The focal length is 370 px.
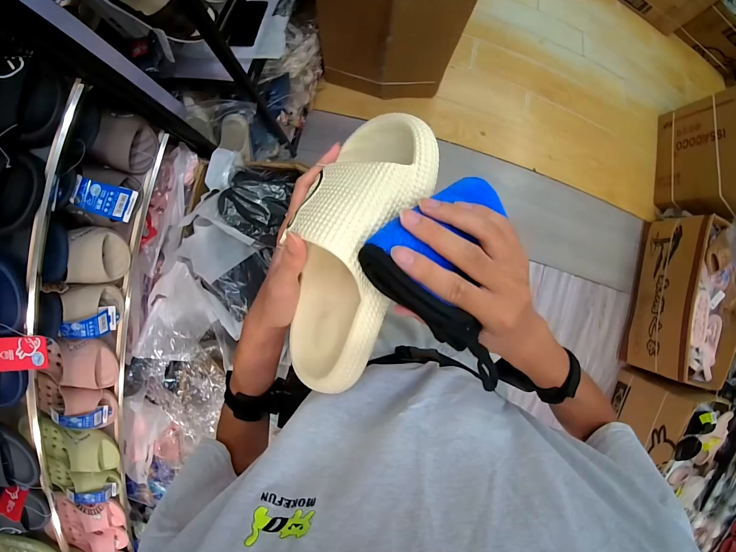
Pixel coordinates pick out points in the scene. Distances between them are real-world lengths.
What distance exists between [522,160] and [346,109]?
84.1 cm

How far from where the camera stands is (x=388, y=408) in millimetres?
344

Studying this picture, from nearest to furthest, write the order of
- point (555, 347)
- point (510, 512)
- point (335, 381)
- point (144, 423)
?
point (510, 512) → point (335, 381) → point (555, 347) → point (144, 423)

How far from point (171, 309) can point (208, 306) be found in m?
0.13

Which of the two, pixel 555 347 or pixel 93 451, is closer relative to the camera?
pixel 555 347

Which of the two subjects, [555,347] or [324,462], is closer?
[324,462]

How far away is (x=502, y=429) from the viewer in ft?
1.10

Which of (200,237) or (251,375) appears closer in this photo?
(251,375)

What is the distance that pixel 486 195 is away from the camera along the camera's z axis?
0.30 metres

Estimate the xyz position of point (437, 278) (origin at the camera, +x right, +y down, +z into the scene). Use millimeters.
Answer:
(45, 2, 239)

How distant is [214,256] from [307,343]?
41.3cm

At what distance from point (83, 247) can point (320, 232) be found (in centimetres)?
53.1

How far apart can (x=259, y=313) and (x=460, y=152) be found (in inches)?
57.70

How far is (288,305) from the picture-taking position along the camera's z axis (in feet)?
0.98

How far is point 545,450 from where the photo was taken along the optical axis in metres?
0.30

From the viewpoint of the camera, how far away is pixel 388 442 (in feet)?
0.93

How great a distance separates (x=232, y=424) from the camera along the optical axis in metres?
0.38

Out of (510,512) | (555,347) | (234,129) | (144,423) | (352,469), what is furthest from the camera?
(234,129)

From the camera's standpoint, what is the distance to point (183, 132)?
23.70 inches

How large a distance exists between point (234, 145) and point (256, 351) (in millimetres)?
856

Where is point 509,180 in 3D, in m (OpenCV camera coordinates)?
(0.653, -0.442, 1.565)

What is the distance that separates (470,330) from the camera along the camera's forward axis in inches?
10.32

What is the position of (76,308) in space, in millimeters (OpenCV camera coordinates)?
(-514, 56, 494)
